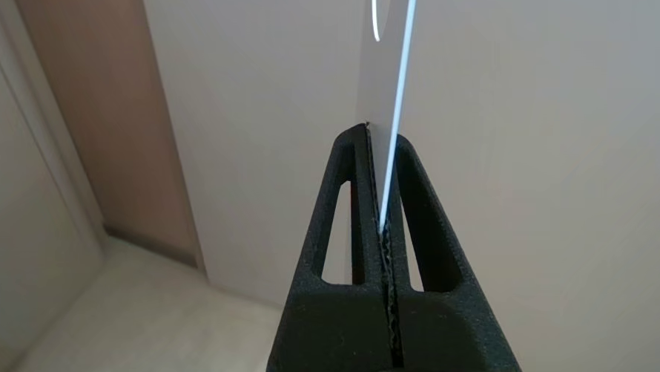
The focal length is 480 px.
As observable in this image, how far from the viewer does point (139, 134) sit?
36.09 inches

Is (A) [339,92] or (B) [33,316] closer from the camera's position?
(A) [339,92]

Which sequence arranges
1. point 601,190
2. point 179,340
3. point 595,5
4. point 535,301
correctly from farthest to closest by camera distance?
point 179,340 > point 535,301 > point 601,190 > point 595,5

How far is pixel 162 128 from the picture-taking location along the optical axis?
34.67 inches

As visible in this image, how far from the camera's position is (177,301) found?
1.078m

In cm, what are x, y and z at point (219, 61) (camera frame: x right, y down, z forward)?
(-15.9, -18.0, 68.0)

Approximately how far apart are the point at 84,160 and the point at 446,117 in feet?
2.692

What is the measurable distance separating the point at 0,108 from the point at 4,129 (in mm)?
39

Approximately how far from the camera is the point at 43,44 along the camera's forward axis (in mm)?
846

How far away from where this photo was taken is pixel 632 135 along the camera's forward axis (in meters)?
0.542

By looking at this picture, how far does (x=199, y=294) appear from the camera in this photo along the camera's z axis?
3.581 ft

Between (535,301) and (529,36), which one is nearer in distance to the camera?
(529,36)

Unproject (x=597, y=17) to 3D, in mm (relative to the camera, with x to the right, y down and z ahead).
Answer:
(268, -169, 470)

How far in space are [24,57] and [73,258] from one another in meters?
0.450

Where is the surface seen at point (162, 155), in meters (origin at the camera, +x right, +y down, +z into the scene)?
(-0.325, -0.060, 0.920)

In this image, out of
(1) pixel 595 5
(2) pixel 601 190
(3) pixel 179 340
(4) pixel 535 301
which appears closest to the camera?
(1) pixel 595 5

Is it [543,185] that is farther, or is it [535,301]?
[535,301]

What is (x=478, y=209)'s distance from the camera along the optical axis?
27.46 inches

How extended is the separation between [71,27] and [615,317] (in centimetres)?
101.0

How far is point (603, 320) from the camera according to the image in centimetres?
77.0

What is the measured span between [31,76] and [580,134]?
2.981 ft

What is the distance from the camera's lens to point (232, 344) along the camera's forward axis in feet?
3.322

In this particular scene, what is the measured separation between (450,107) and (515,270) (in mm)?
316
